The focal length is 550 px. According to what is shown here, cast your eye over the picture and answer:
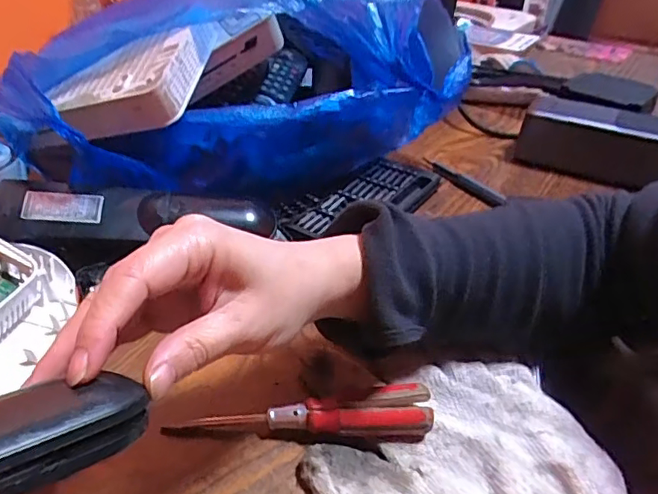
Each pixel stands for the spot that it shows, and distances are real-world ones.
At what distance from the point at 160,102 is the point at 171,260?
0.792 ft

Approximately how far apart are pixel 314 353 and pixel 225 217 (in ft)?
0.433

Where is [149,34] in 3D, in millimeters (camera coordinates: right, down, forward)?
(-142, -166, 434)

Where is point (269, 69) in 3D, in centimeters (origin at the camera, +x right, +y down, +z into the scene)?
(-6.1, -17.4, 56.2)

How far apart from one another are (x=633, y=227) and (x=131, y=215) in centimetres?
30.3

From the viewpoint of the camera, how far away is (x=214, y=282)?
219mm

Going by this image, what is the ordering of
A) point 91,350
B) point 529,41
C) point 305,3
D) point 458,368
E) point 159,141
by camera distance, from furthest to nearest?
point 529,41 → point 305,3 → point 159,141 → point 458,368 → point 91,350

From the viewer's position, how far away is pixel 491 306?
0.308m

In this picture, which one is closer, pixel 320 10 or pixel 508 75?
pixel 320 10

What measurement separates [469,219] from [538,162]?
0.283m

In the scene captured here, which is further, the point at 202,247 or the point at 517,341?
the point at 517,341

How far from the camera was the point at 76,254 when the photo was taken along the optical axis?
1.190ft

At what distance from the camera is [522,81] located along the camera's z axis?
2.135 feet

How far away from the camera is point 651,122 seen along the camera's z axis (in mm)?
534

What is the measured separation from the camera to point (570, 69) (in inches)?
30.54

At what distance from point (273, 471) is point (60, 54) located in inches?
14.26

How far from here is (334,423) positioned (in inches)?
11.07

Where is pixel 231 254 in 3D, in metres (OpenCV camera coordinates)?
(-0.039, 0.003, 0.218)

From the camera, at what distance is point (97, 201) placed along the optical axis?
0.375m

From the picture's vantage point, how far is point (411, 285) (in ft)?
0.887

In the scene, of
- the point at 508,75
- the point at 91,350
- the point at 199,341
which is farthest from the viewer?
the point at 508,75

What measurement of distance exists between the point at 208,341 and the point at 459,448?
6.13 inches

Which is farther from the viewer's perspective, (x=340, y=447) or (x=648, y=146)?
(x=648, y=146)
